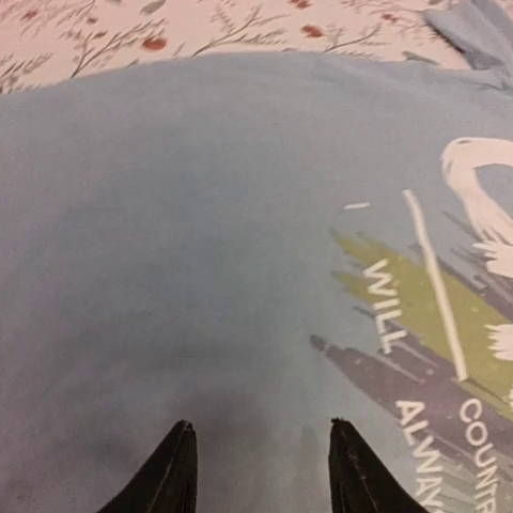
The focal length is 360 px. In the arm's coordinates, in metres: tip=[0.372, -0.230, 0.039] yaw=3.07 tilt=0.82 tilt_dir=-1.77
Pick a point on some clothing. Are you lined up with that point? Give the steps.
Clothing: at (257, 248)
Where the gripper would land if it went straight down: (250, 423)
Error right in the image ~ 0.002 m
Error up in the image ~ 0.071 m
Image right, in the arm's axes = (cos(yaw), sin(yaw)) = (cos(3.07), sin(3.07)) = (-0.997, 0.072)
Image up, in the arm's axes = (-sin(yaw), cos(yaw)) = (-0.072, -0.997)
Move = error right * image right + error up * image up = 0.002 * (-0.997, 0.072) + 0.071 * (-0.072, -0.997) = (-0.007, -0.071) m
Goal = tip + move = (0.372, -0.230) + (-0.007, -0.071) = (0.365, -0.301) m
Length of the move = sqrt((-0.007)**2 + (-0.071)**2) = 0.071 m
Lined up (within 0.02 m)? 0.071 >= 0.02, so no
